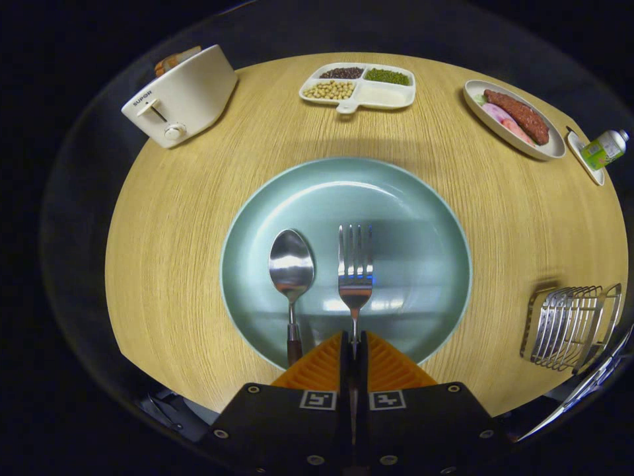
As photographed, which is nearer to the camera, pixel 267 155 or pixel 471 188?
pixel 471 188

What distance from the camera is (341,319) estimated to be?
175mm

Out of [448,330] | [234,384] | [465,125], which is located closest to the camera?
[448,330]

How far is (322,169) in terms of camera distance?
187 millimetres

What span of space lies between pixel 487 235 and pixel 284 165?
23.5 centimetres

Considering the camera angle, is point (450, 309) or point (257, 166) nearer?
point (450, 309)

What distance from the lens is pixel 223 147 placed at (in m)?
0.253

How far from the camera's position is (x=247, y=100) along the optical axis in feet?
0.915

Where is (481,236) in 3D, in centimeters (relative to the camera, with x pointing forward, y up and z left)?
(17.2, 0.4, -16.4)

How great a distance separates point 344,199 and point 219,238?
13.9cm

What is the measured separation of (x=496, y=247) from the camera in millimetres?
166

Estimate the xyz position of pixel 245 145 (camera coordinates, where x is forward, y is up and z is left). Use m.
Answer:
(0.247, 0.136, 0.098)

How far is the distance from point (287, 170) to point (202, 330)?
0.699ft

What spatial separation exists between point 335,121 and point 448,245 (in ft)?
0.693

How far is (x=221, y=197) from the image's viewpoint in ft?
0.761

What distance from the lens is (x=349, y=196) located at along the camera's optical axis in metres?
0.194

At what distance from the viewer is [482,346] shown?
14.5 centimetres
